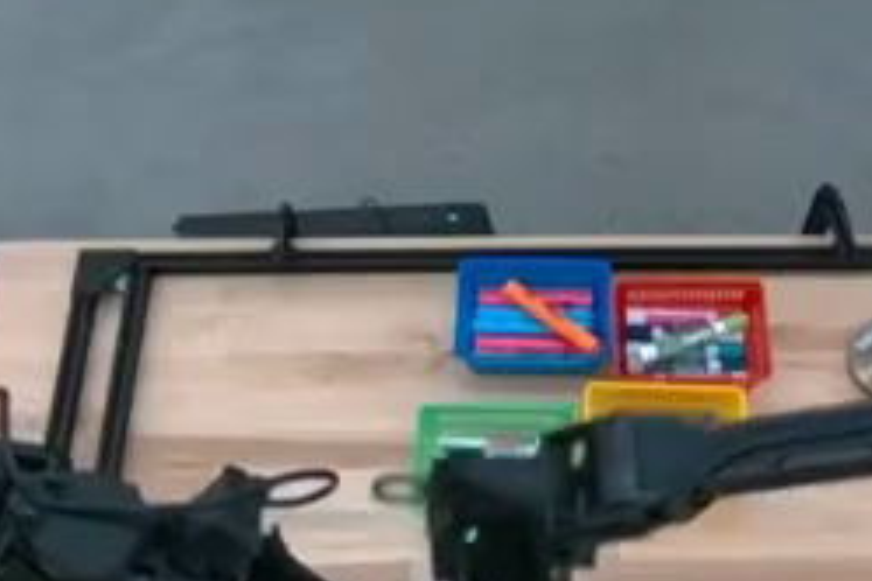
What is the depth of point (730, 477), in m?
0.691
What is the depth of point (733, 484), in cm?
70.1
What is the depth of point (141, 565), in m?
0.694
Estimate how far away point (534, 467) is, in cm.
73.1
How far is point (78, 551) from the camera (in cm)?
62.1
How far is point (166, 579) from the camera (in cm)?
70.5
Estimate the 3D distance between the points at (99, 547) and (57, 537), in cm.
2.3
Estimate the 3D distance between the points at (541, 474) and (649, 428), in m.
0.078
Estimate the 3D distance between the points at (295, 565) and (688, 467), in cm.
27.8
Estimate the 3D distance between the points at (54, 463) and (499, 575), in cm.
30.8
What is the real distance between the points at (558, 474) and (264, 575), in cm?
21.6
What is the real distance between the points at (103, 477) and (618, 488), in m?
0.304
